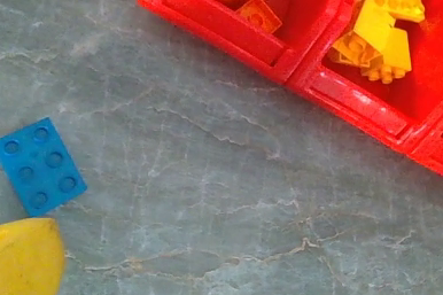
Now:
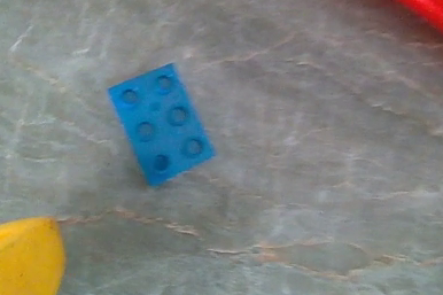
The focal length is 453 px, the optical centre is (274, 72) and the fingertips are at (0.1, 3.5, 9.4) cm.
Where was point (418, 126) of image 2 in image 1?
[257, 153]
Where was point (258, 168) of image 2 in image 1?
[126, 197]
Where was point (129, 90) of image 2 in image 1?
[11, 141]
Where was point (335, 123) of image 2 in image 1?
[190, 156]
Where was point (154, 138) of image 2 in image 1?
[33, 180]
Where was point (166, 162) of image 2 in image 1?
[45, 198]
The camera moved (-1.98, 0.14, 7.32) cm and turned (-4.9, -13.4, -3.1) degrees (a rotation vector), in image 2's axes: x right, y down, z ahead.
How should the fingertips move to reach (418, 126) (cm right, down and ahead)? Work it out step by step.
Match in image 1: (257, 153)
Lens distortion: small
Without the rotation = (257, 153) rotated by (4.9, 13.4, 3.1) degrees = (360, 116)
Disparity in x = 360 - 418 = -58 px
Pixels from centre = 360 - 274 = 86 px
Depth = (focal length * move right - pixels from centre * move ahead) / disparity = (453 * (-1.98) - 86 * 7.32) / (-58) = (-896.94 - 629.52) / (-58) = -1526.46 / (-58) = 26.3 cm
Right of the camera = (x - centre x) * depth / focal length = (418 - 274) * 26.3 / 453 = 8.4 cm
Down from the camera = (y - centre y) * depth / focal length = (126 - 72) * 26.3 / 453 = 3.1 cm
Offset = (right, down, depth) - fingertips = (8.4, 3.1, 26.3) - (0.1, 3.5, 9.4) = (8.3, -0.4, 16.9) cm
Would the fingertips close on that exact spot? no
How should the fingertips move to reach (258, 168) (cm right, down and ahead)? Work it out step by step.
Match in image 1: (126, 197)
Lens distortion: small
Without the rotation = (126, 197) rotated by (4.9, 13.4, 3.1) degrees = (233, 146)
Disparity in x = 233 - 258 = -25 px
Pixels from centre = 233 - 274 = -41 px
Depth = (focal length * move right - pixels from centre * move ahead) / disparity = (453 * (-1.98) - (-41) * 7.32) / (-25) = (-896.94 - (-300.12)) / (-25) = -596.82 / (-25) = 23.9 cm
Right of the camera = (x - centre x) * depth / focal length = (258 - 274) * 23.9 / 453 = -0.8 cm
Down from the camera = (y - centre y) * depth / focal length = (168 - 72) * 23.9 / 453 = 5.1 cm
Offset = (right, down, depth) - fingertips = (-0.8, 5.1, 23.9) - (0.1, 3.5, 9.4) = (-0.9, 1.6, 14.5) cm
Would the fingertips close on that exact spot? no
